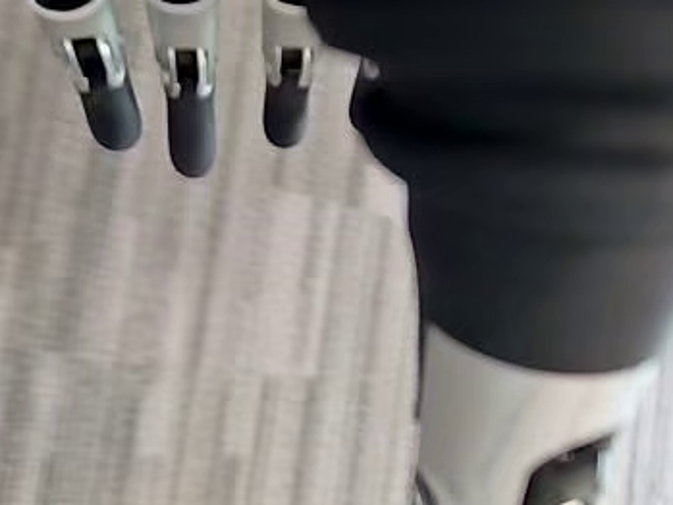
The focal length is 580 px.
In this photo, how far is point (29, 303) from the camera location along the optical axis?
54.0 cm

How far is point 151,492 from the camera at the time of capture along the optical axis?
622 millimetres

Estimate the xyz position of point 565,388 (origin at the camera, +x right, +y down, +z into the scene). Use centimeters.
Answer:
(2.4, 1.4, 6.6)

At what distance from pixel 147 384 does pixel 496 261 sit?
0.615m

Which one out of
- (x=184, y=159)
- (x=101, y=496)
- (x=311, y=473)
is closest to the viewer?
(x=184, y=159)

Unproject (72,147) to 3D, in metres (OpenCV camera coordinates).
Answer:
(-0.269, -0.108, 0.567)

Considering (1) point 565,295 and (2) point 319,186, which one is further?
(2) point 319,186

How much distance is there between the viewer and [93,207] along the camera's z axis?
58.1 centimetres

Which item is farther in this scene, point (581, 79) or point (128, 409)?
point (128, 409)

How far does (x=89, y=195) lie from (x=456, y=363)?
22.79 inches

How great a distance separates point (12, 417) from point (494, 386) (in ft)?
1.928

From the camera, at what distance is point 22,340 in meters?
0.535

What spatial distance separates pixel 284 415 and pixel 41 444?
0.296 m

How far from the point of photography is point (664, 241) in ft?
0.196

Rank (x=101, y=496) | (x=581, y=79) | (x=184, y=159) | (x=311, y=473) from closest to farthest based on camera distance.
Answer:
(x=581, y=79) → (x=184, y=159) → (x=101, y=496) → (x=311, y=473)

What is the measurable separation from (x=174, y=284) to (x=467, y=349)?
0.603 metres

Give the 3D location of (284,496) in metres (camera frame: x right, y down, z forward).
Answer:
(-0.067, 0.310, 0.736)

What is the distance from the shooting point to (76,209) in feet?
1.867

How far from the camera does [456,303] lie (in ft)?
0.225

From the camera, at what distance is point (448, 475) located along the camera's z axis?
0.245 feet

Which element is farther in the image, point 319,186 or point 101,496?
point 319,186

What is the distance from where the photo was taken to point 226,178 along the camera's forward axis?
2.235 ft

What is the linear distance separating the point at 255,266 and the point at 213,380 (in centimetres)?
14.6
